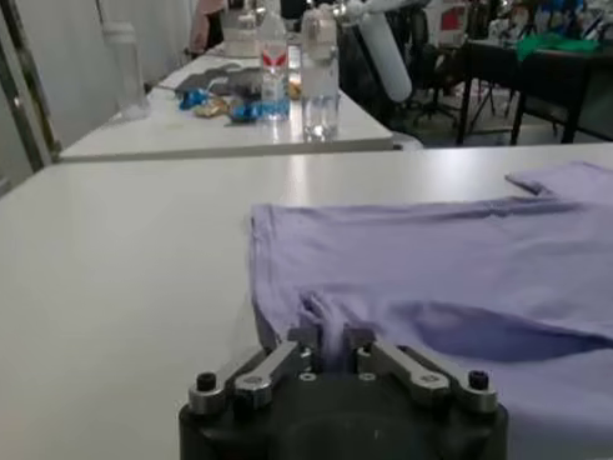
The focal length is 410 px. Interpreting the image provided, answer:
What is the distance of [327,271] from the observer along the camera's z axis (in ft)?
1.18

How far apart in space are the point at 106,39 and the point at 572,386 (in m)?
0.97

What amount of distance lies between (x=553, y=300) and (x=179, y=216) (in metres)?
0.38

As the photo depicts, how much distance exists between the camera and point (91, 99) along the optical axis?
2.50 m

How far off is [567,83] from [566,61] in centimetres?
10.4

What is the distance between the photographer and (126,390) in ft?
0.84

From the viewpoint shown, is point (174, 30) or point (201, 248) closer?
point (201, 248)

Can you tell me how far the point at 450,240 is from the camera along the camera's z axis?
0.41m

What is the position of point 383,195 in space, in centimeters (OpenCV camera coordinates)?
(9.6, -4.2, 51.5)

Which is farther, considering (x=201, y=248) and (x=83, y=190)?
(x=83, y=190)

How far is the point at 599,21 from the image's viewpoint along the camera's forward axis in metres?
6.24

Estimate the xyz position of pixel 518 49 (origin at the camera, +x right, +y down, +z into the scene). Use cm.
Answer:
(123.1, -104.5, 239.7)

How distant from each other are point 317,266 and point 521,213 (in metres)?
0.25

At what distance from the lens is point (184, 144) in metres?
0.73

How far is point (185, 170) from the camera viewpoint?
0.61m

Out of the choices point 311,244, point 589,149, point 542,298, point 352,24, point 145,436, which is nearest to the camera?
point 145,436

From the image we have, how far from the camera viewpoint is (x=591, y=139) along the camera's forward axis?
3.08m

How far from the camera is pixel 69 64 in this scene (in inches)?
88.54

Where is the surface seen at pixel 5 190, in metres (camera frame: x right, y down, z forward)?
(-0.547, -0.071, 0.738)

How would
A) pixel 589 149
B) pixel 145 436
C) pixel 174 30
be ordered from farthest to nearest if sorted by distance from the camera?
pixel 174 30
pixel 589 149
pixel 145 436

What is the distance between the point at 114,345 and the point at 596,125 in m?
2.97

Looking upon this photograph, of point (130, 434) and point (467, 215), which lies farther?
point (467, 215)

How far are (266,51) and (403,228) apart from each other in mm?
561
